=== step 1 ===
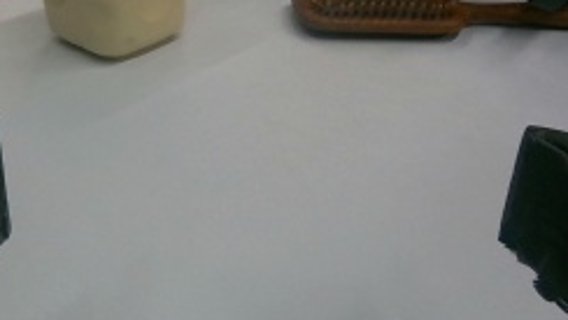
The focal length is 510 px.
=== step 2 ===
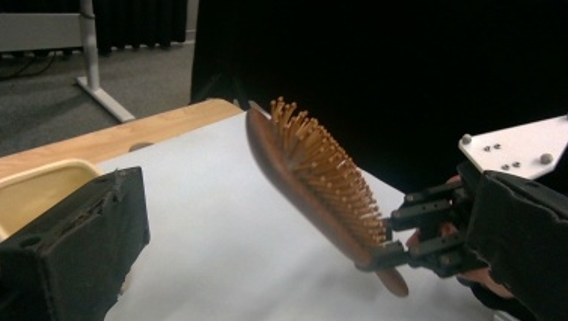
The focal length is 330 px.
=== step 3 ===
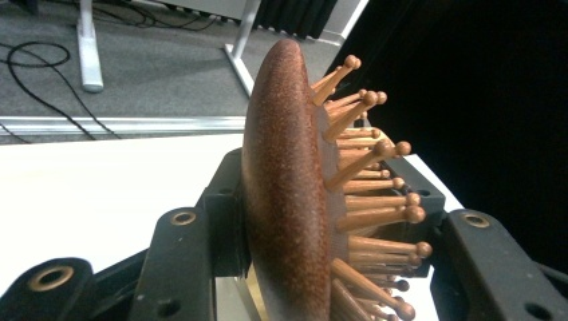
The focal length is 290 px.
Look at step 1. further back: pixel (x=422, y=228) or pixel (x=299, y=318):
pixel (x=422, y=228)
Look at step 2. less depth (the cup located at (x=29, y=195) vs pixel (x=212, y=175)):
the cup located at (x=29, y=195)
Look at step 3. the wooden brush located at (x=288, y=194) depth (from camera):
6 cm
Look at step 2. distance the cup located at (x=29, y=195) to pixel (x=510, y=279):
31 cm
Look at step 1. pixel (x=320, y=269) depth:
21 cm
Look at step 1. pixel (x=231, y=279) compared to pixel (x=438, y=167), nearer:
pixel (x=231, y=279)
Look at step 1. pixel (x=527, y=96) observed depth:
34 cm
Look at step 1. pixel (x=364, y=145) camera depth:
28 cm
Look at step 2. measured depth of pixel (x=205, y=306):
31 cm
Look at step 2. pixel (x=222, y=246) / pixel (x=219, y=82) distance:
131 cm
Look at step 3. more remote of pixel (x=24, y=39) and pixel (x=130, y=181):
pixel (x=24, y=39)
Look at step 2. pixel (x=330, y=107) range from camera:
137 cm
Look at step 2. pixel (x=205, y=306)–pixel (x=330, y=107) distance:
115 cm
